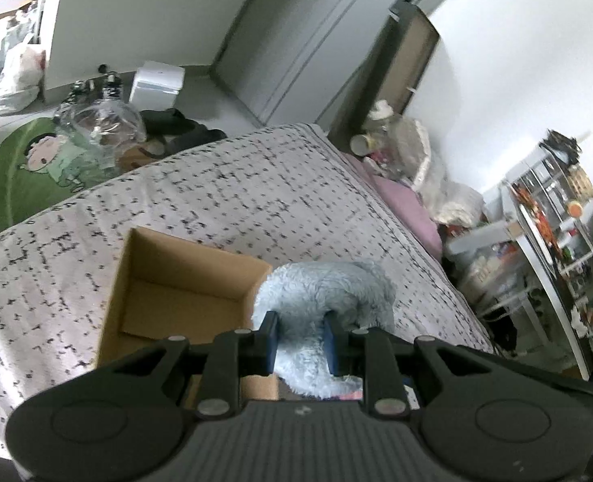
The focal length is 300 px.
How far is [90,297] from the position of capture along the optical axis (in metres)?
0.276

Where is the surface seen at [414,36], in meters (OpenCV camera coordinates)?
(0.327, -0.577, 0.661)

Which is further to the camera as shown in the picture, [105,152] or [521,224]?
[105,152]

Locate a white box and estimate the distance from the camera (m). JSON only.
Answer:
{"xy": [157, 83], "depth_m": 0.992}

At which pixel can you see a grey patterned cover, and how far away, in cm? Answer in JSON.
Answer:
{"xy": [245, 195], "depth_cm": 47.2}

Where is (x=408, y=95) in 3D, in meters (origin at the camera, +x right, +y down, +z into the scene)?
(0.404, -0.529, 0.953)

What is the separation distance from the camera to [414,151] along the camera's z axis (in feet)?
2.567

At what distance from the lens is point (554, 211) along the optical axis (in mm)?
691

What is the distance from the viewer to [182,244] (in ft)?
0.916

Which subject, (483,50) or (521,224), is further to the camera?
(483,50)

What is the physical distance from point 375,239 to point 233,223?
0.936ft

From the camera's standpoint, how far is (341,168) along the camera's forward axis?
64.2cm

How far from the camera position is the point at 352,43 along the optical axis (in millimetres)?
989

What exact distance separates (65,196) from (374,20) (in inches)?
48.34

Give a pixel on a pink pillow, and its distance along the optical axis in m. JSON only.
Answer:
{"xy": [411, 211], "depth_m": 0.721}

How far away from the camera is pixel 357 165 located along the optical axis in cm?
72.5

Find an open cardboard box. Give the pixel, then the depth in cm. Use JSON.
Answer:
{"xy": [176, 292], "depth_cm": 33.0}

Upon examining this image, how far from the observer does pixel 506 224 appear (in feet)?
1.838

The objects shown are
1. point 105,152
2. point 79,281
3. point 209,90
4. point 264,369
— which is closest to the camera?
point 264,369

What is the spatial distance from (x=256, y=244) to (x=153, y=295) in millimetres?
170

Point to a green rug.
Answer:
[30,171]

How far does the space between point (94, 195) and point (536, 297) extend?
1.221m
